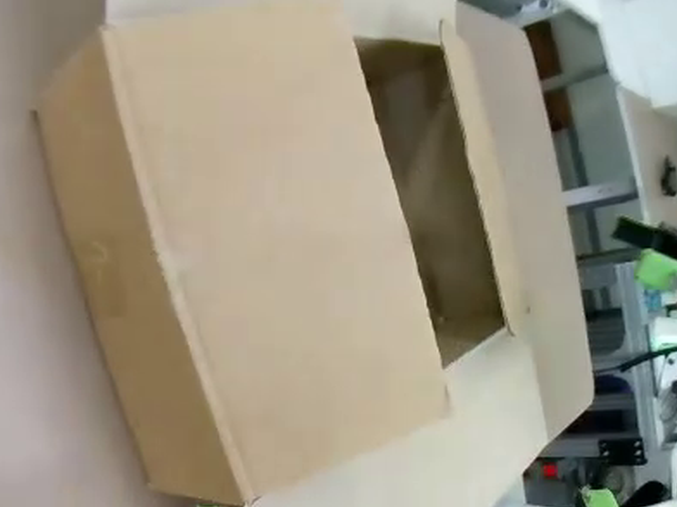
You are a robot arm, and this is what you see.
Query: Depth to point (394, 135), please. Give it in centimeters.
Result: ~59.4 cm
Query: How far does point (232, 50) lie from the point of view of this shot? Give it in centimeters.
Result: ~30.1 cm
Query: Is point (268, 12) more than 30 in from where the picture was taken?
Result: No
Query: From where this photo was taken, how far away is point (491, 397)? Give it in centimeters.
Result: ~48.8 cm
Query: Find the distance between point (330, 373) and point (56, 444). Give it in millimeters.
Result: ~168 mm
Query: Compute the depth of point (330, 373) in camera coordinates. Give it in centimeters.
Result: ~31.6 cm
